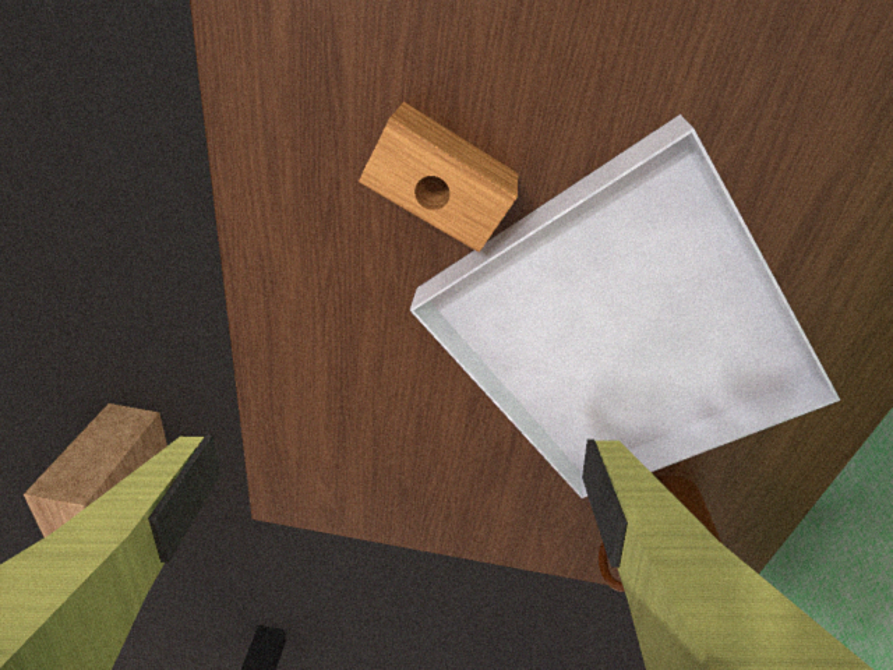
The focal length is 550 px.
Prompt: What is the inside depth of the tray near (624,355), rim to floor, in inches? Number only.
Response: 1.5

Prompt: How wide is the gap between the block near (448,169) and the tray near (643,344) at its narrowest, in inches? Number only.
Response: 0.6

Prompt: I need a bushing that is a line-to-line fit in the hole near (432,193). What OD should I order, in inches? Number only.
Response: 1.0

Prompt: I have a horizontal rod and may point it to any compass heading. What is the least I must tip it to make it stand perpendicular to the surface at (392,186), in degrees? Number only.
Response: 90

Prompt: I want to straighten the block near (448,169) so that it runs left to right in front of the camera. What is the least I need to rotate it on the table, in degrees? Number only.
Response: 30

